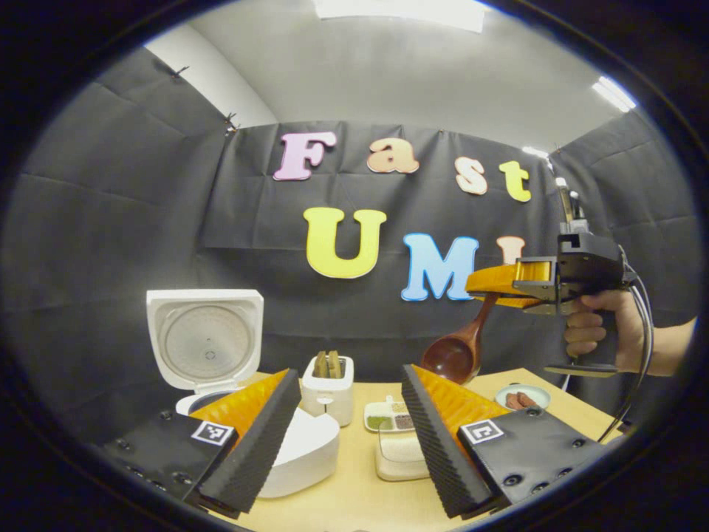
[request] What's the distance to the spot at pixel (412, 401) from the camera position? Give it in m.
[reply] 0.115m
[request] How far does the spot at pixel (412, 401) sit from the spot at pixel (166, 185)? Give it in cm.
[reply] 114.7cm
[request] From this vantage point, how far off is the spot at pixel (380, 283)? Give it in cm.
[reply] 99.6cm
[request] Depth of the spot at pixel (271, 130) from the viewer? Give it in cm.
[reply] 107.8cm
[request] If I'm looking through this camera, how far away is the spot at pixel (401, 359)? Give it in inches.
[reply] 38.2in
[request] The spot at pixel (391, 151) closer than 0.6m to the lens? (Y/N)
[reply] N
